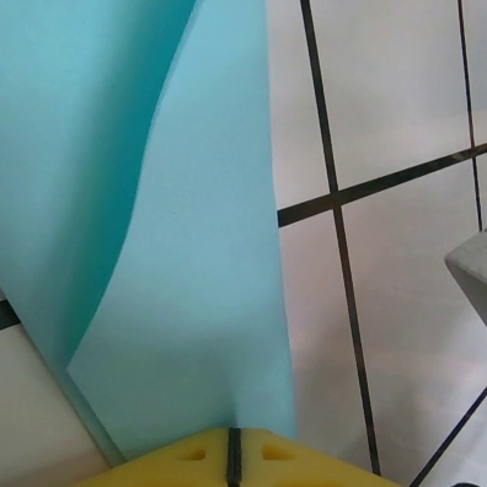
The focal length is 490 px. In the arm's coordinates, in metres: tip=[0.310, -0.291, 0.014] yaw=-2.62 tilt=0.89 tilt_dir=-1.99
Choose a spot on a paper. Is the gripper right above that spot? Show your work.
Paper: pixel (169, 221)
Going straight down, the gripper lands at: (213, 443)
Offset right in the picture ~ -0.013 m
Offset up in the picture ~ 0.044 m
Picture right, in the arm's axes = (cos(yaw), sin(yaw)) = (cos(-2.62), sin(-2.62)) = (-0.867, -0.498)
Picture up, in the arm's axes = (-sin(yaw), cos(yaw)) = (0.498, -0.867)
Move = offset right * picture right + offset up * picture up = -0.013 * (-0.867, -0.498) + 0.044 * (0.498, -0.867) = (0.033, -0.032) m
New position = tip + move = (0.310, -0.291) + (0.033, -0.032) = (0.343, -0.323) m
Distance to move = sqrt(0.033**2 + (-0.032)**2) = 0.046 m
Lined up (within 0.02 m)? 0.046 >= 0.02, so no
